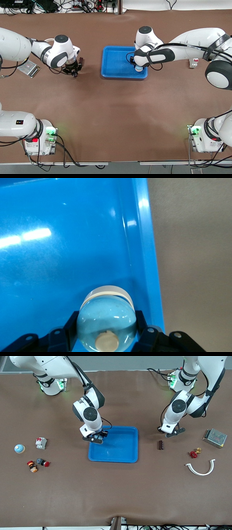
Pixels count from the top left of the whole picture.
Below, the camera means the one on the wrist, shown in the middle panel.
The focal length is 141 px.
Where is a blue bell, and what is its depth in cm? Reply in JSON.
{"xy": [107, 321], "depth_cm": 11.7}
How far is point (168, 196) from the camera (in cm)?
16.2
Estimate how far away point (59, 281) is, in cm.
17.4
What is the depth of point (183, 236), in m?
0.172
